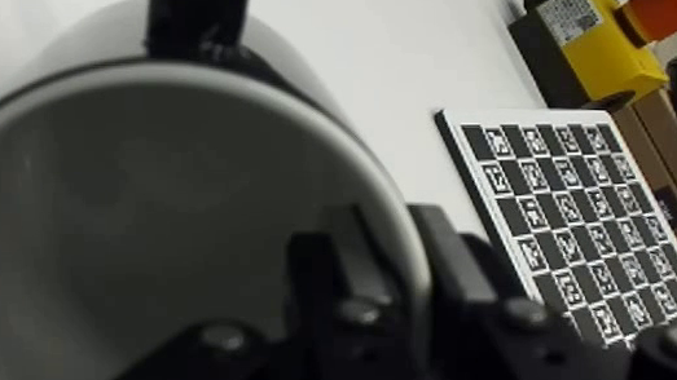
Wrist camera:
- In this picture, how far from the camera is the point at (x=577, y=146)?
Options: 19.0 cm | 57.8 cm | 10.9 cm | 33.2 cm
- 57.8 cm
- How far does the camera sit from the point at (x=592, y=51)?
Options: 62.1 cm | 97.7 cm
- 62.1 cm
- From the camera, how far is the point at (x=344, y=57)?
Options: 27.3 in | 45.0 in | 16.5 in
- 16.5 in
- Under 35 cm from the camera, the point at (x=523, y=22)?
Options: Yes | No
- No
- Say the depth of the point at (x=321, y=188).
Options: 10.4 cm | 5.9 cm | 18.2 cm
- 18.2 cm
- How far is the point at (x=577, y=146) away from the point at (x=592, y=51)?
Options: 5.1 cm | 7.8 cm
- 7.8 cm
